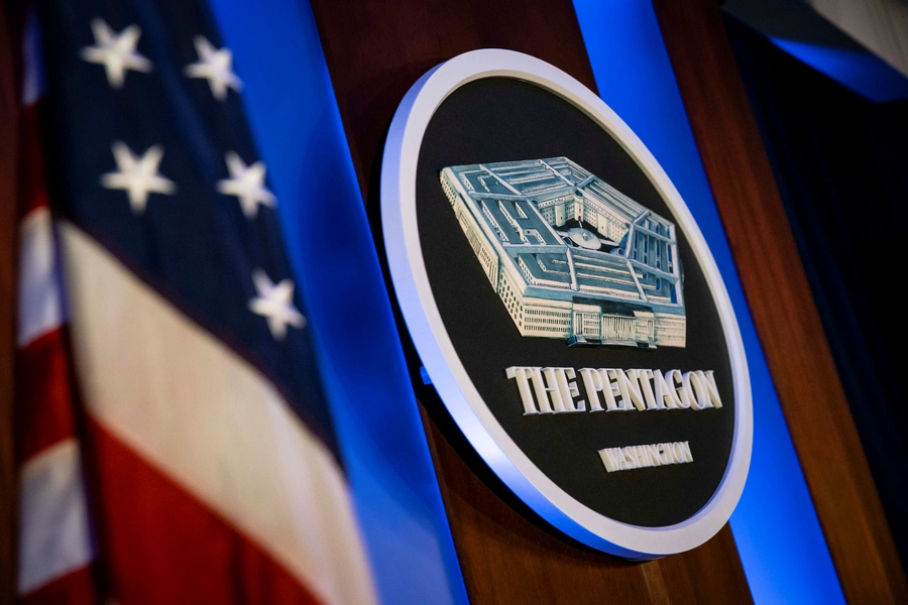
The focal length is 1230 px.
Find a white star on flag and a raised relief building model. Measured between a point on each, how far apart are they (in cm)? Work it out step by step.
White star on flag: at (137, 175), depth ≈ 116.4 cm
Raised relief building model: at (570, 252), depth ≈ 153.0 cm
Offset in the image plane ≈ 44.8 cm
Depth offset = 153.0 - 116.4 = 36.6 cm
Straight-line distance = √(offset in the image plane² + depth offset²) = √(44.8² + 36.6²) = 57.8 cm
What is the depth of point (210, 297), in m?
1.185
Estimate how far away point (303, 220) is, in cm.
141.7
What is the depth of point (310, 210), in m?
1.428
